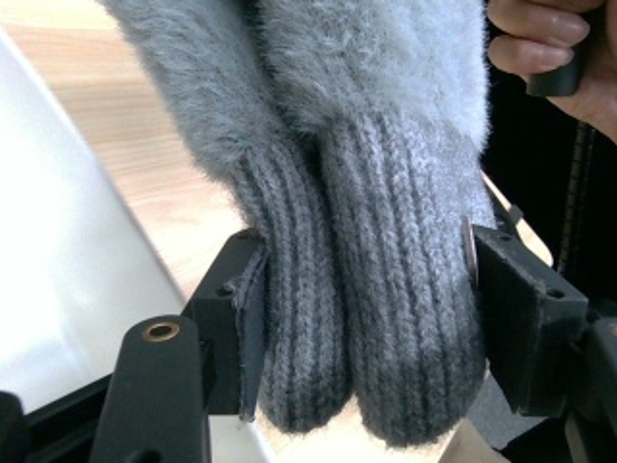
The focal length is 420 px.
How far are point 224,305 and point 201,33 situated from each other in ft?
0.184

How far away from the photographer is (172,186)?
0.310 metres

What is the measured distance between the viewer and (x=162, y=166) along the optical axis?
0.315 metres

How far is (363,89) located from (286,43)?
0.059ft

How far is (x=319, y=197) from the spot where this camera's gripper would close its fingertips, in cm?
3.1

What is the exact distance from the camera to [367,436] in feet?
0.909

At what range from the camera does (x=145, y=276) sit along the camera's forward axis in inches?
6.68

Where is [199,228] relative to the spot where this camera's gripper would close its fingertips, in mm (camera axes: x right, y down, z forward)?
(-93, -9, 189)

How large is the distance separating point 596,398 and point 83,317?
8.92 inches

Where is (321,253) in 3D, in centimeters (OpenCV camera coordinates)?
(0.3, 0.5, 8.8)

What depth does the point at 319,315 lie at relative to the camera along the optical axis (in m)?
0.086

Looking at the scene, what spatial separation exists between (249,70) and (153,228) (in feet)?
0.709

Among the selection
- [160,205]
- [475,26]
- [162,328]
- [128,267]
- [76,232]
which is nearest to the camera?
[162,328]

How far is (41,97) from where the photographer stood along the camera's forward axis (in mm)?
181

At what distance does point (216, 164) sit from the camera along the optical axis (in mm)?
91

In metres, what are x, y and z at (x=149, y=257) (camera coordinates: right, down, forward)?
(-0.061, 0.010, 0.165)

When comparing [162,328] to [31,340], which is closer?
[162,328]

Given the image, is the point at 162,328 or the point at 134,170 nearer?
the point at 162,328

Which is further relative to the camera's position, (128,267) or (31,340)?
(31,340)

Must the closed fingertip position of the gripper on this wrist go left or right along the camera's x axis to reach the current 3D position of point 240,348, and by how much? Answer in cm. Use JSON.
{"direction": "left", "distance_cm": 2.8}

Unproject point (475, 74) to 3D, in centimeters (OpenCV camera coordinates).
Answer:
(4.0, -3.7, 9.7)

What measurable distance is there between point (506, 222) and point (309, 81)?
0.508 metres

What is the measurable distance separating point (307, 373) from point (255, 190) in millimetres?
39

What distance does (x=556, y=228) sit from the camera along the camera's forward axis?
1.826 ft

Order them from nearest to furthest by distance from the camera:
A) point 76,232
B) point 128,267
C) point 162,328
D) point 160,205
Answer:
point 162,328
point 128,267
point 76,232
point 160,205

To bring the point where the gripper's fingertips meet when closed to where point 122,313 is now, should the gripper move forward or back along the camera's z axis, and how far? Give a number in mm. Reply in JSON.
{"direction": "forward", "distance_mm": 79}

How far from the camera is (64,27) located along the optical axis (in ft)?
1.115
